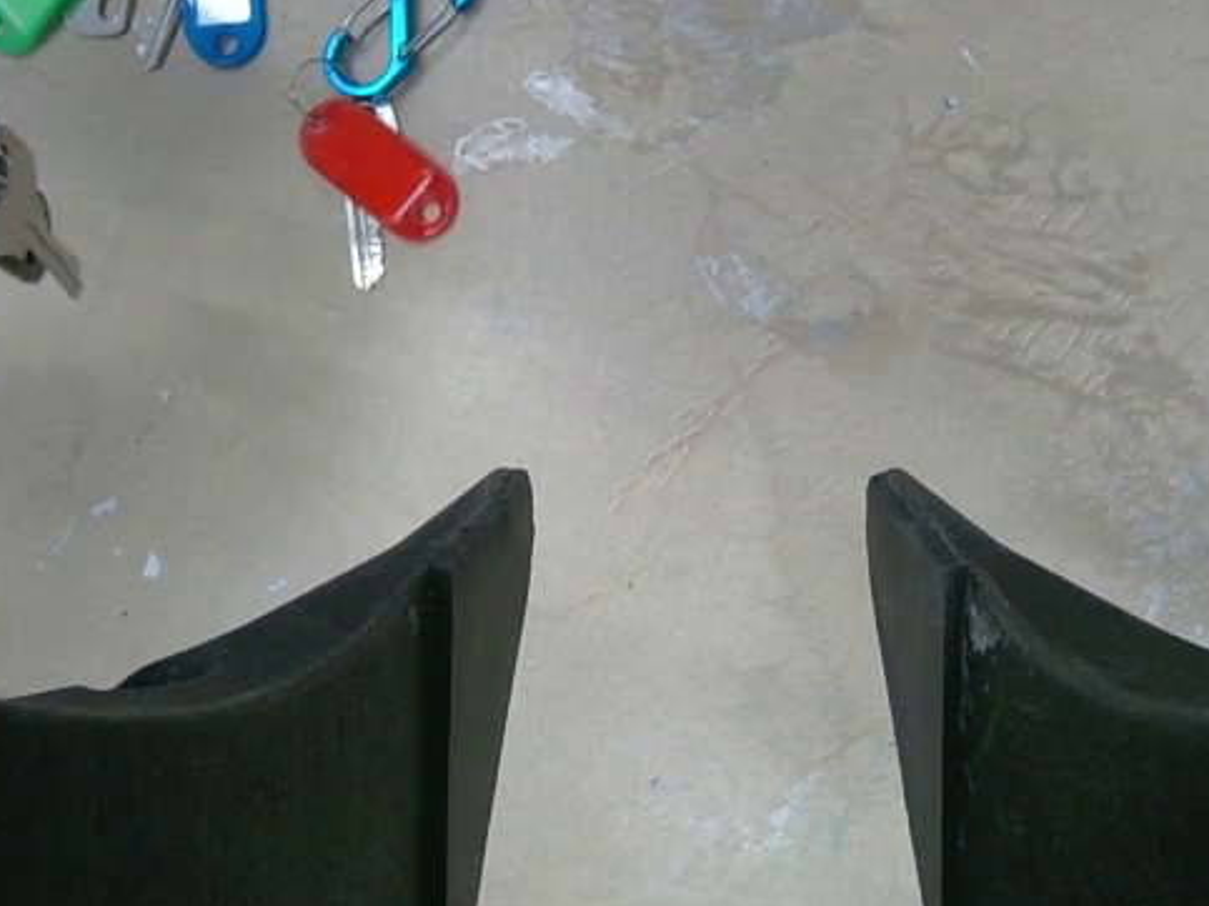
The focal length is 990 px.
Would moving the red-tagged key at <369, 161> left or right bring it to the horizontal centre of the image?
right

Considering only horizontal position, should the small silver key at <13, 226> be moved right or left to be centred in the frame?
right

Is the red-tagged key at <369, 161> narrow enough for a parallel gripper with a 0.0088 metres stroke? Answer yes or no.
no

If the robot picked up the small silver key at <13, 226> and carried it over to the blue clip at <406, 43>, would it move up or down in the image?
up

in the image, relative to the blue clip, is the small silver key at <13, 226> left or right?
left

